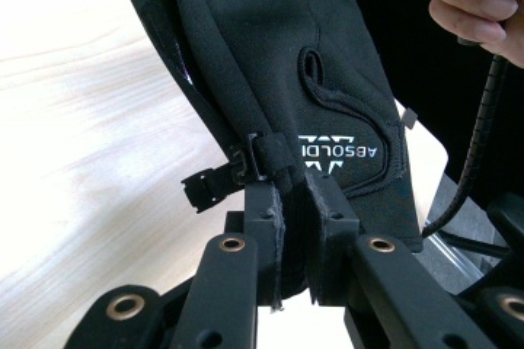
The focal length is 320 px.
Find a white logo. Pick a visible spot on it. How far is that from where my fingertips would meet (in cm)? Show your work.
Where the fingertips would meet: at (286, 195), depth ≈ 11.4 cm
White logo: at (332, 147), depth ≈ 11.4 cm
Forward = object depth - fingertip depth = 11.4 - 11.4 = 0.0 cm
Right of the fingertips ≈ 1.7 cm
Down from the fingertips ≈ -1.7 cm
Total distance = √(forward² + right² + down²) = √(0.0² + 1.7² + (-1.7)²) = 2.4 cm
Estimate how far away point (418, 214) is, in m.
0.37
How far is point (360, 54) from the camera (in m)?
0.14
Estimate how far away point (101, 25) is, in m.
0.30
